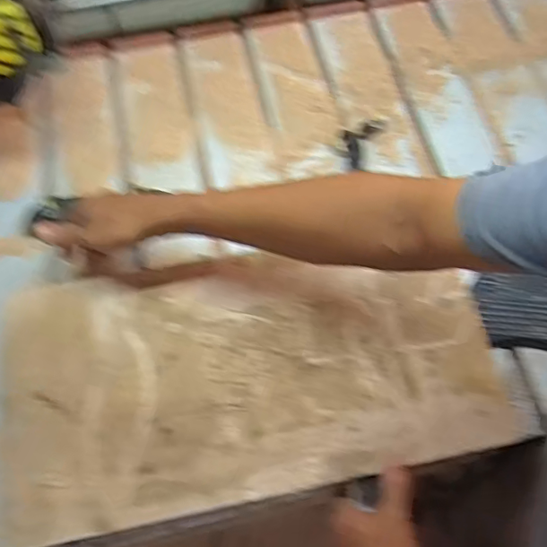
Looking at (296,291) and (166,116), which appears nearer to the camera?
(296,291)

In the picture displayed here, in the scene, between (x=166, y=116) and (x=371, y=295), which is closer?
(x=371, y=295)

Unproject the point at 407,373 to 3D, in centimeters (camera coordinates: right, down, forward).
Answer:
(14.3, 10.7, 54.4)

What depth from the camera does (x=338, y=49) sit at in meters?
0.780

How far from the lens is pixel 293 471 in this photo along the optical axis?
50.8cm

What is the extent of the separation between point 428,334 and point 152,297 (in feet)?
1.007

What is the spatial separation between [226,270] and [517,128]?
46.2 cm

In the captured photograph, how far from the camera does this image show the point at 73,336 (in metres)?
0.556

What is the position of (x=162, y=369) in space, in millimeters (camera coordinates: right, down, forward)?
(-117, 102, 546)

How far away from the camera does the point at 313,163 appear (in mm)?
700

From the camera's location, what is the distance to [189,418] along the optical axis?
52.3 cm

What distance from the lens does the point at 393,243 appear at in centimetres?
42.2

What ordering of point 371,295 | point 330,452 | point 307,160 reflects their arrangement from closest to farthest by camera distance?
point 330,452, point 371,295, point 307,160

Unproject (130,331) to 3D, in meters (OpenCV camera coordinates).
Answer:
(-0.155, 0.063, 0.560)

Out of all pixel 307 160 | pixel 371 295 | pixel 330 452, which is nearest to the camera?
pixel 330 452

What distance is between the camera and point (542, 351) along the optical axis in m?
0.591

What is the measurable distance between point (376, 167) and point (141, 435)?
1.474ft

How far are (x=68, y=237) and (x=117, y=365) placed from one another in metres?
0.143

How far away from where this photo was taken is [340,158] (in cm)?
69.5

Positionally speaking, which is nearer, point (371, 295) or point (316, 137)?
point (371, 295)

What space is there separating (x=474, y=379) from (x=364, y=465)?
15.1 cm

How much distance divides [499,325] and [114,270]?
0.453 metres

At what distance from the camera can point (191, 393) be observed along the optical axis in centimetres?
53.6
